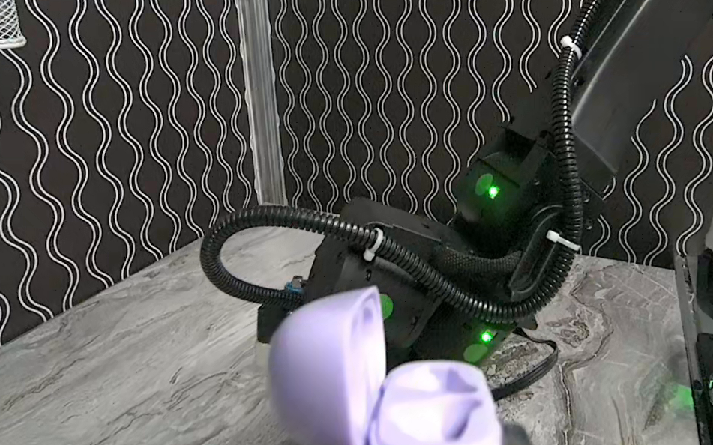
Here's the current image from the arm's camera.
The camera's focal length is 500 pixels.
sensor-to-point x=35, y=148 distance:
68.4 centimeters
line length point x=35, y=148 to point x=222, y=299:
27.8 centimeters
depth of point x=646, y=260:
71.4 centimeters
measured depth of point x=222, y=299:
69.6 centimeters
